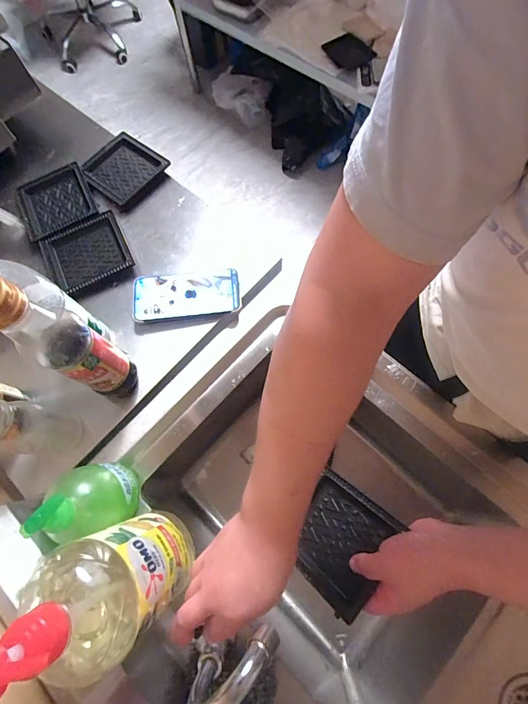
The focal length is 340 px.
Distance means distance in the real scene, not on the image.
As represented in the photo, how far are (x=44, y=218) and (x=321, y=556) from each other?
0.733 metres

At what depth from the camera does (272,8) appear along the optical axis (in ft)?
5.137

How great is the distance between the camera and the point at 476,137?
0.165 m

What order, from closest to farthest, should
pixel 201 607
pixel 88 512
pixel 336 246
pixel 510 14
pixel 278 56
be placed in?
pixel 510 14
pixel 336 246
pixel 201 607
pixel 88 512
pixel 278 56

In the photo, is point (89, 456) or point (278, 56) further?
point (278, 56)

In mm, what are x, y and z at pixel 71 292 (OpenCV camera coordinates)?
(-317, -98, 562)

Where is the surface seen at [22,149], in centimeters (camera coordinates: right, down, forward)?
(-51.7, -43.5, 73.1)

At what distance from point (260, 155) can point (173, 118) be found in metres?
0.678

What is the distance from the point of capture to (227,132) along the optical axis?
1985 mm

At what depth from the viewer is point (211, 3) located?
1.668 meters

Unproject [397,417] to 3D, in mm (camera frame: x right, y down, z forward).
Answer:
(192, 94, 490)

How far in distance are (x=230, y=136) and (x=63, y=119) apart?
4.770ft

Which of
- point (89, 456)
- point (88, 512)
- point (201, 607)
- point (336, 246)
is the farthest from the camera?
point (89, 456)

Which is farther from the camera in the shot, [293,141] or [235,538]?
[293,141]

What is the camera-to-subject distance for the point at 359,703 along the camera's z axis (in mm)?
491

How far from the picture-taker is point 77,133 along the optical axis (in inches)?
30.76

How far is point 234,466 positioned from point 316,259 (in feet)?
1.756

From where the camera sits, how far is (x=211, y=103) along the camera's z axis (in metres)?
2.043

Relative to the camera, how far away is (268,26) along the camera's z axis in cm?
152.2

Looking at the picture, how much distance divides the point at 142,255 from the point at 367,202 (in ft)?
1.597

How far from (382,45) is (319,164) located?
1.693 feet

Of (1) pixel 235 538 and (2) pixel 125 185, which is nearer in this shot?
(1) pixel 235 538

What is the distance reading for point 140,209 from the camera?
24.71 inches
